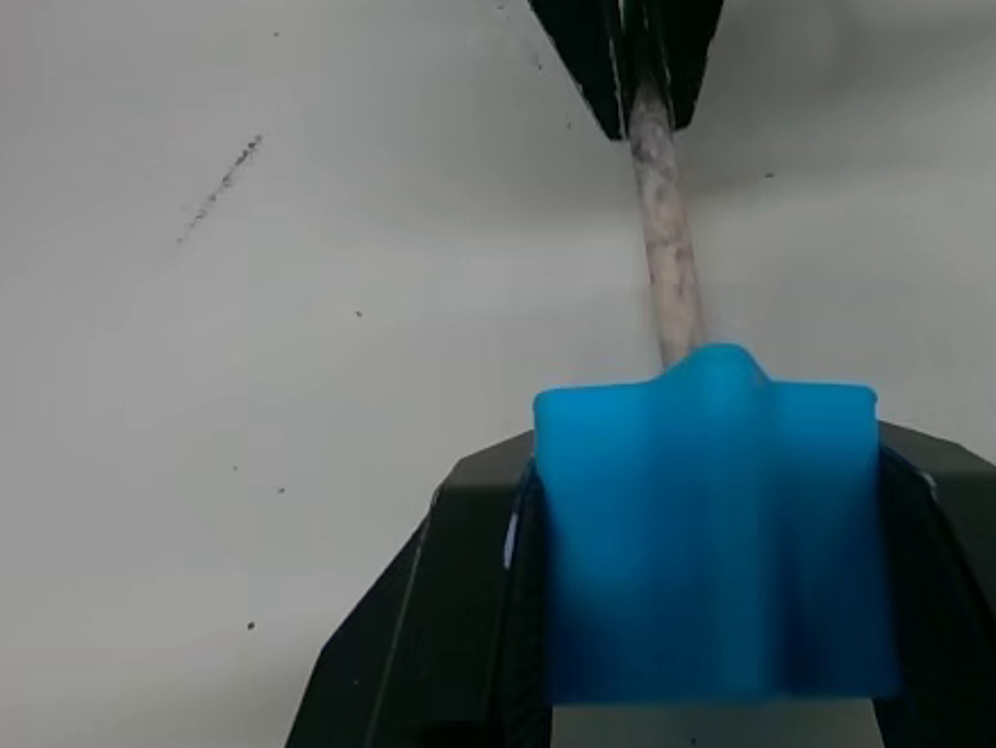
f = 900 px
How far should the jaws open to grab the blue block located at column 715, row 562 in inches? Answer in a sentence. To grasp the blue block located at column 715, row 562, the gripper must open about 1.2 in.
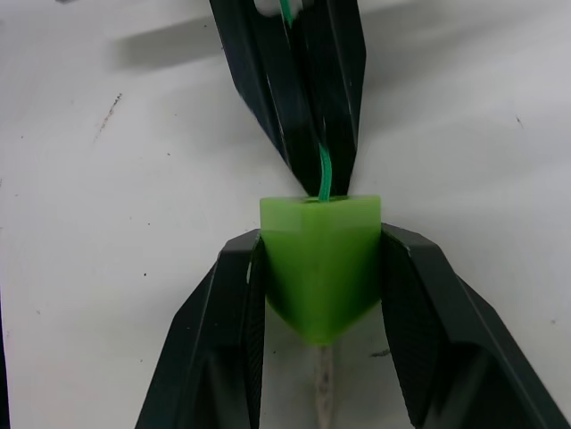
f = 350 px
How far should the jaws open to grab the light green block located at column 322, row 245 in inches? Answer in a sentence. To grasp the light green block located at column 322, row 245, the gripper must open about 1.0 in.
